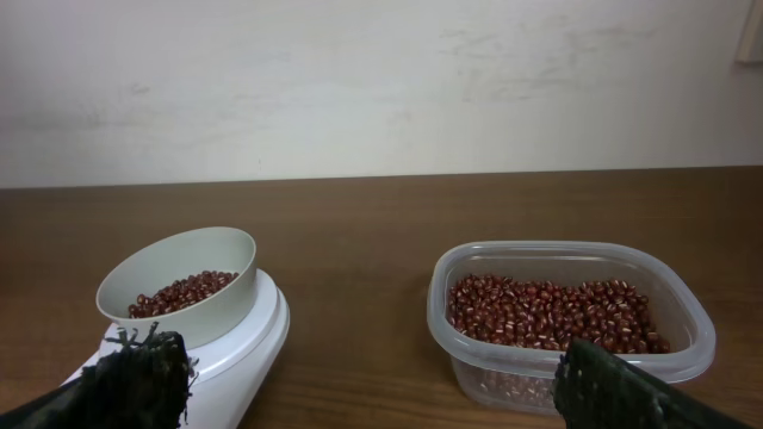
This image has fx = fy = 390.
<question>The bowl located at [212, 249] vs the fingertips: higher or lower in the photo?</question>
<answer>Higher.</answer>
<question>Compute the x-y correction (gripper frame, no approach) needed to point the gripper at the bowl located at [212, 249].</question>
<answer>15.7 cm to the left, 11.0 cm down.</answer>
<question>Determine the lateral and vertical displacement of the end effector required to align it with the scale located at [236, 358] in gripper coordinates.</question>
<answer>10.6 cm to the left, 14.6 cm down.</answer>
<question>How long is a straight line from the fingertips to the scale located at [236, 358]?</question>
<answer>~23.1 cm.</answer>
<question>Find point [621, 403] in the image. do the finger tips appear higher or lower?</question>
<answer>Higher.</answer>
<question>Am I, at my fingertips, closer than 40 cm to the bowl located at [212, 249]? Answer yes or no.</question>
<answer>Yes.</answer>
